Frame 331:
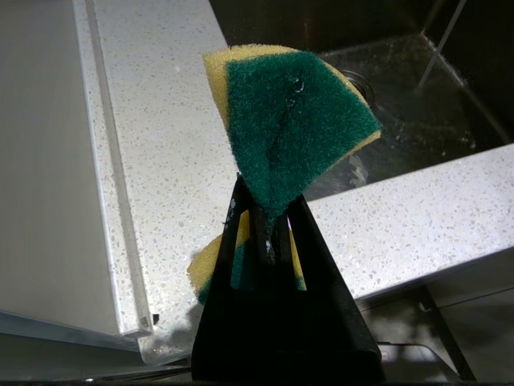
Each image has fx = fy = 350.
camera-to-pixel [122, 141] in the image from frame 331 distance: 0.364 m
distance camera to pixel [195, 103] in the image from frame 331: 0.392 m
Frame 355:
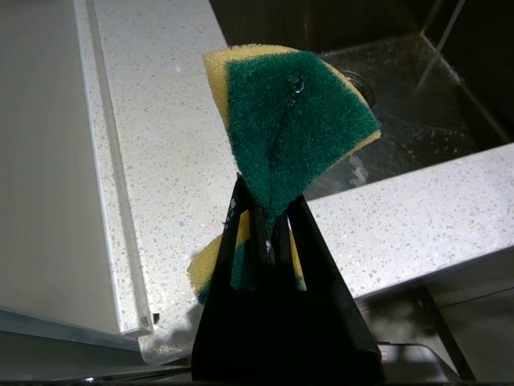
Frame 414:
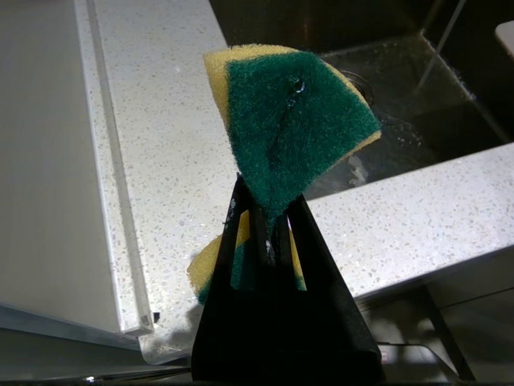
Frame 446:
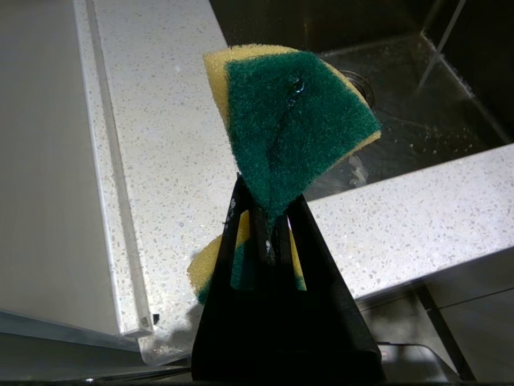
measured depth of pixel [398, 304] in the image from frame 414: 1.025 m
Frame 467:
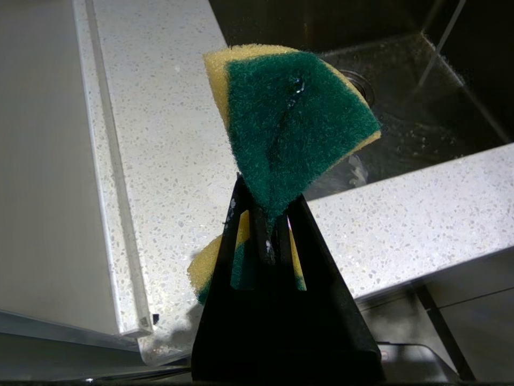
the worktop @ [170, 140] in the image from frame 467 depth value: 0.367 m
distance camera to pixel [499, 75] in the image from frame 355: 0.607 m
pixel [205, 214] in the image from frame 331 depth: 0.331 m
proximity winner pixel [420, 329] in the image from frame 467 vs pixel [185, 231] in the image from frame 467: Pixel [185, 231] in the image from frame 467
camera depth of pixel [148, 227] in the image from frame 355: 0.322 m
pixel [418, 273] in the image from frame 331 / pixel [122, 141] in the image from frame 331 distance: 0.315 m
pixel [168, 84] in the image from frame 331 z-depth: 0.402 m
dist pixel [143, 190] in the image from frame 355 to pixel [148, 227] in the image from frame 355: 0.039 m
